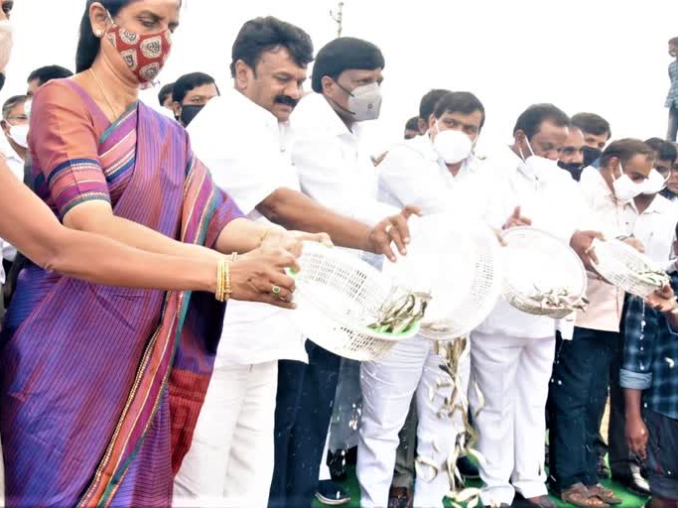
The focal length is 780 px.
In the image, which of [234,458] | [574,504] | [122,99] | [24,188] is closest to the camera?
[24,188]

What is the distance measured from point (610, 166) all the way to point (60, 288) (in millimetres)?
3708

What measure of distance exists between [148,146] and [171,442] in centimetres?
71

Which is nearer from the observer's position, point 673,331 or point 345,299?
point 345,299

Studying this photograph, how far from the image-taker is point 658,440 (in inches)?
148

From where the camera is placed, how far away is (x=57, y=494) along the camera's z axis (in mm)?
1664

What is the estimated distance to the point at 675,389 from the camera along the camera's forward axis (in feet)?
12.3

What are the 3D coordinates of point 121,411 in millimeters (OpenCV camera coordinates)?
(-487, 353, 1740)

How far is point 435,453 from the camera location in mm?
3810

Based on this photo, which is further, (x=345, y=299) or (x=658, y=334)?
(x=658, y=334)

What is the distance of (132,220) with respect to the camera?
68.6 inches

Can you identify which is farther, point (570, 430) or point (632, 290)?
point (570, 430)

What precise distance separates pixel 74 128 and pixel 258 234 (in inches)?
20.2

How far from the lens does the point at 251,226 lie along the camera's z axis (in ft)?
6.57

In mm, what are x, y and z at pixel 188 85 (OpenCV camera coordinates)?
(-788, -879, 4054)

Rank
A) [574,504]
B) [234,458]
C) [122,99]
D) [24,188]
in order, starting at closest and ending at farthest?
[24,188]
[122,99]
[234,458]
[574,504]

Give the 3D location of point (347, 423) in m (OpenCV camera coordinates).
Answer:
(0.05, 0.95, 4.35)

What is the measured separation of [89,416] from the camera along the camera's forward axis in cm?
171

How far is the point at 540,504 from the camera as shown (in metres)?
4.06

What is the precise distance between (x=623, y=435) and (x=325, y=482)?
1881 millimetres

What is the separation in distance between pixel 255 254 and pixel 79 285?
0.44m

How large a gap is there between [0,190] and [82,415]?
1.70 ft

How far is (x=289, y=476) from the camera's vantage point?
3.26 metres
